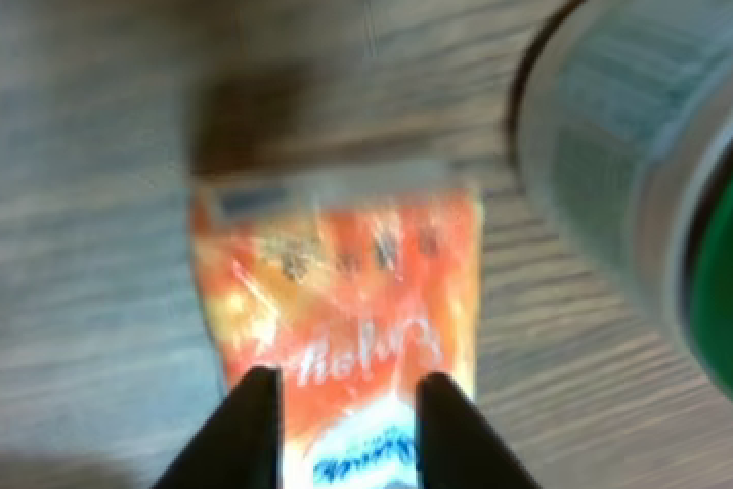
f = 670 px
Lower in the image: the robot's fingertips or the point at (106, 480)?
The point at (106, 480).

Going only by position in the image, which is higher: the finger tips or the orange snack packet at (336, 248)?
The orange snack packet at (336, 248).

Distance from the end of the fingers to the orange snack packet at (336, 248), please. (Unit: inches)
Roughly 1.0 in.

